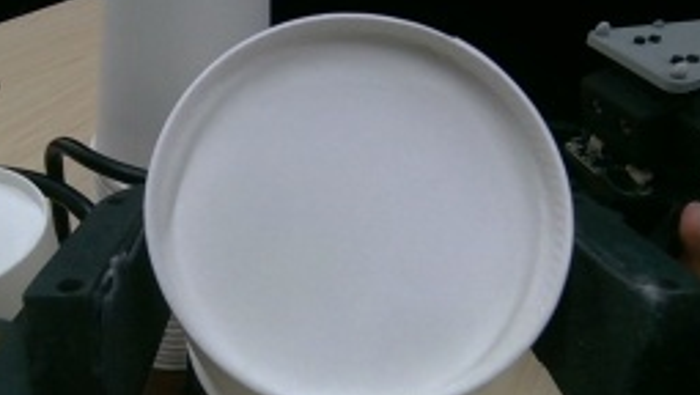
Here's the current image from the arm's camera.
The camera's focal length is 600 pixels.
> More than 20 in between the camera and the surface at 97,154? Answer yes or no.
no
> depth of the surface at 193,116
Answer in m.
0.077 m
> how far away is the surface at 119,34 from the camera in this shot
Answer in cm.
18.7 cm
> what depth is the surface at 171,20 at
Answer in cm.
18.0 cm
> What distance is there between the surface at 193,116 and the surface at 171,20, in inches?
4.6 in
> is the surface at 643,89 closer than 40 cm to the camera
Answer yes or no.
yes
